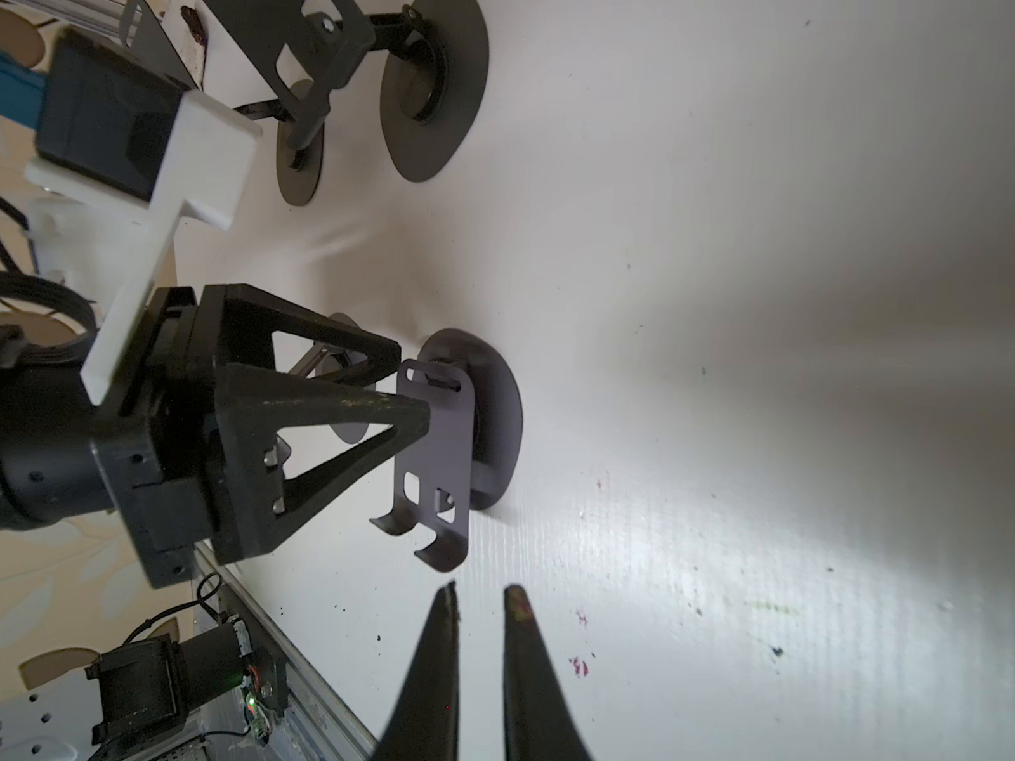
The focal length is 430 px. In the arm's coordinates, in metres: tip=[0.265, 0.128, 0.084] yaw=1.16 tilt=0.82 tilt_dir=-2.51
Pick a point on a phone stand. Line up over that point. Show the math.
Phone stand: pixel (434, 449)
Spot straight below the gripper: (638, 507)
Offset right in the picture ≈ -0.094 m
Offset up in the picture ≈ 0.006 m
Picture right, in the arm's axes = (cos(yaw), sin(yaw)) = (cos(1.16), sin(1.16)) = (0.399, 0.917)
Picture up, in the arm's axes = (-sin(yaw), cos(yaw)) = (-0.917, 0.399)
Move = offset right × picture right + offset up × picture up = -0.094 × (0.399, 0.917) + 0.006 × (-0.917, 0.399) = (-0.043, -0.084) m
Target = tip + move = (0.265, 0.128) + (-0.043, -0.084) = (0.222, 0.044) m
Distance to move = √((-0.043)² + (-0.084)²) = 0.094 m
Lined up to begin with (within 0.02 m)? 0.094 ≥ 0.02, so no
